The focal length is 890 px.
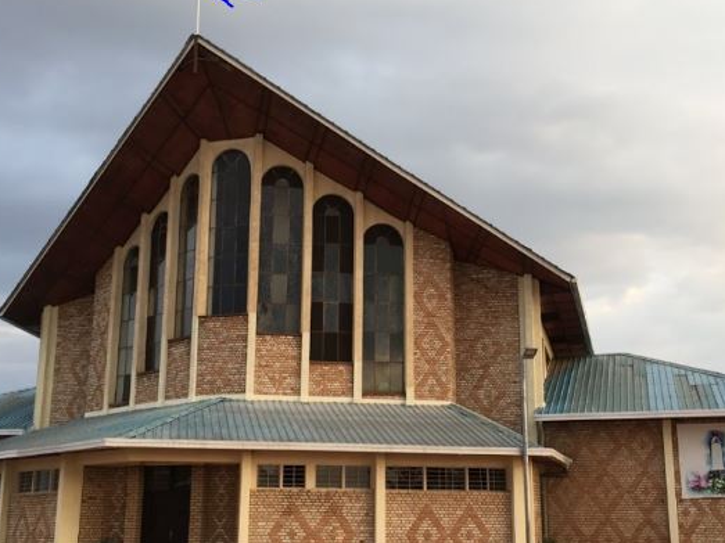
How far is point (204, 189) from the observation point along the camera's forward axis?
23.0 meters

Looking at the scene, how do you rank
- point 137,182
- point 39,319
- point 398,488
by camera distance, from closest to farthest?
1. point 398,488
2. point 137,182
3. point 39,319

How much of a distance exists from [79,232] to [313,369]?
8029 millimetres

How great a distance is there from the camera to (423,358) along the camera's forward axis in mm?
22875

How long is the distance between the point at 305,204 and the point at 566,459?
928 centimetres

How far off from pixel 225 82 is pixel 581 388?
42.2 feet

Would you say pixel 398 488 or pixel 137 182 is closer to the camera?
pixel 398 488

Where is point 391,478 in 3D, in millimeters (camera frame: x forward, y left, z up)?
(20354, -662, -4714)

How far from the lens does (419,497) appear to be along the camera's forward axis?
20.3 m

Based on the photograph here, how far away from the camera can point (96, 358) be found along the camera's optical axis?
2543 centimetres

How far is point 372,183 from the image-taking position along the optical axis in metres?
22.7

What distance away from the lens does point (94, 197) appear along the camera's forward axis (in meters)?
23.9

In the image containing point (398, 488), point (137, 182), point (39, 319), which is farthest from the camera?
point (39, 319)

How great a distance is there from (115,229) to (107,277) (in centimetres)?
161

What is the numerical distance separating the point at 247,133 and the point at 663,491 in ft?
45.9

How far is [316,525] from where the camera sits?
19716 millimetres

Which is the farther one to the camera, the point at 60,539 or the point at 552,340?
the point at 552,340

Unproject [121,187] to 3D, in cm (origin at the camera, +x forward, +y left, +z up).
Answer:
(2398, 644, 224)

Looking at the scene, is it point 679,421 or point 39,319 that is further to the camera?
point 39,319

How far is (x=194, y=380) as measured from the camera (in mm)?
21905

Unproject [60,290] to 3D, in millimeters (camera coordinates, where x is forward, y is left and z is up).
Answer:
(27195, 9150, -565)

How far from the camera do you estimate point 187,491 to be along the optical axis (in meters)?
21.3

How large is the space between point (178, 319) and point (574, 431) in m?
10.9
